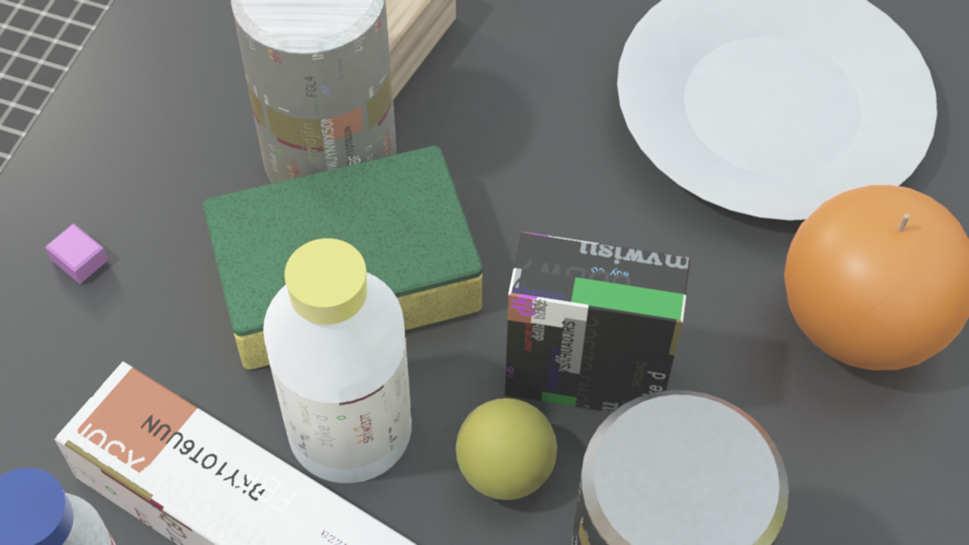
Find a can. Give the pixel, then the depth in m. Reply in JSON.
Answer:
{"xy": [317, 82], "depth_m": 0.639}

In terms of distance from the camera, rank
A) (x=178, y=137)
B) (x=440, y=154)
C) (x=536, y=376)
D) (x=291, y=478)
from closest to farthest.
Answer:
(x=291, y=478)
(x=536, y=376)
(x=440, y=154)
(x=178, y=137)

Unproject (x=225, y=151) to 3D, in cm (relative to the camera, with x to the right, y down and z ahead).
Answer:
(-12.9, -6.1, 74.1)

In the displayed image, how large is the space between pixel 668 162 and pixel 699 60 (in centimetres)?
7.7

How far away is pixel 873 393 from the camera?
67.1 cm

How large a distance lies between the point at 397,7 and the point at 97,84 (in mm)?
160

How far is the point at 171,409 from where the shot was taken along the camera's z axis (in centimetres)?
62.0

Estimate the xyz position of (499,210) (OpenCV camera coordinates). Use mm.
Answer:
(7, -30, 723)

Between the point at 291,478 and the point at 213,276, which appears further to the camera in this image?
the point at 213,276

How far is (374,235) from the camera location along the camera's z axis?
67.0cm

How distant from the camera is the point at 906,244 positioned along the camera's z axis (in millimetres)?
623

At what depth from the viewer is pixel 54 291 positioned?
2.285 ft

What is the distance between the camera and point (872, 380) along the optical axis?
675 mm

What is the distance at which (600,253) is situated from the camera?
1.985 ft

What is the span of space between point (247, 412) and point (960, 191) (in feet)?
1.19

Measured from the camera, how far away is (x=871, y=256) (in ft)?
2.04

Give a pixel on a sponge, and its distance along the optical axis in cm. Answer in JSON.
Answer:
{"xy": [362, 213], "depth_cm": 67.7}

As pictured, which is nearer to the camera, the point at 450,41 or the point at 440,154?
the point at 440,154

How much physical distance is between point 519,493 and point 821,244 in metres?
0.17
